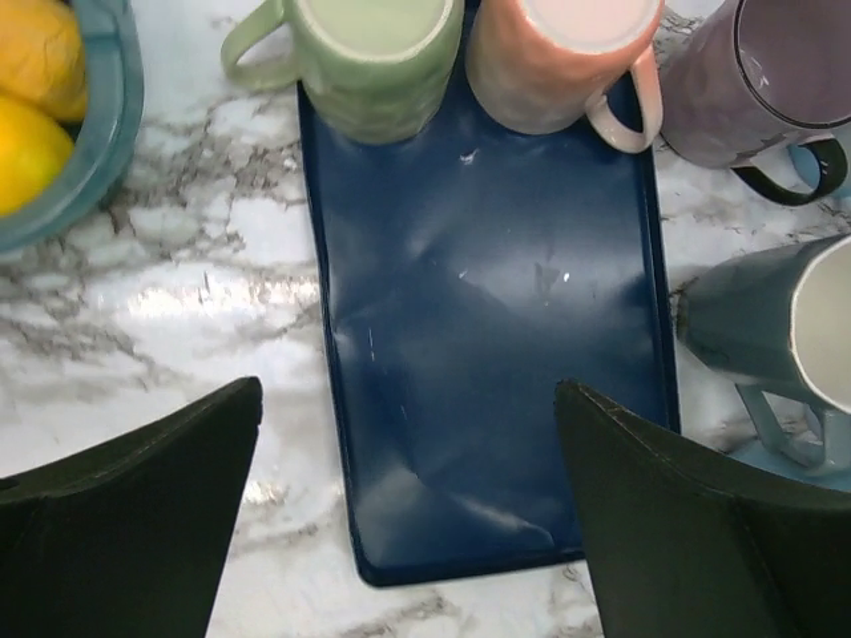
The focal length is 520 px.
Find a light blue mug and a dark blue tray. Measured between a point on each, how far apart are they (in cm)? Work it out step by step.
Light blue mug: pixel (802, 166), depth ≈ 34.0 cm
Dark blue tray: pixel (492, 266), depth ≈ 33.0 cm
Difference in the image plane ≈ 21.8 cm
Depth difference = 34.0 - 33.0 = 1.0 cm
Total distance = √(difference in the image plane² + depth difference²) = √(21.8² + 1.0²) = 21.8 cm
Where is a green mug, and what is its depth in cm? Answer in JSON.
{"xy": [370, 60], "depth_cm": 23.1}
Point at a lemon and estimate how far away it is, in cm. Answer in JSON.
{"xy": [36, 146], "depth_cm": 25.1}
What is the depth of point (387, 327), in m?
0.324
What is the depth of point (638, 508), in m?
0.091
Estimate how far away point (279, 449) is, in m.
0.322
